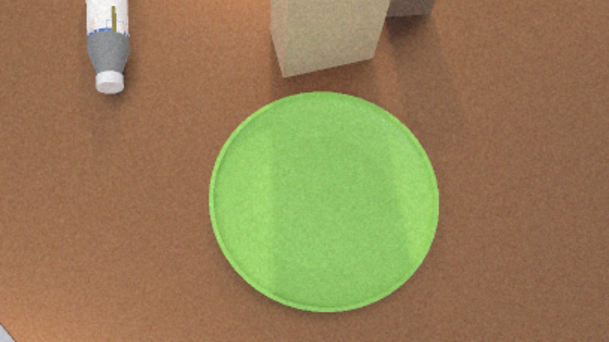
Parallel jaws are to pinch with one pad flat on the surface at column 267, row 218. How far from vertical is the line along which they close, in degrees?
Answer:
0
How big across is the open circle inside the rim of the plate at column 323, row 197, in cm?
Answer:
23.6
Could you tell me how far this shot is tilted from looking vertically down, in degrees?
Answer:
19
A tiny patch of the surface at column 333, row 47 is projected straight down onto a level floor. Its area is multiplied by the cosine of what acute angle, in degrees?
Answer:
90
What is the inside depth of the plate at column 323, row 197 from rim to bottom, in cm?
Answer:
1.7
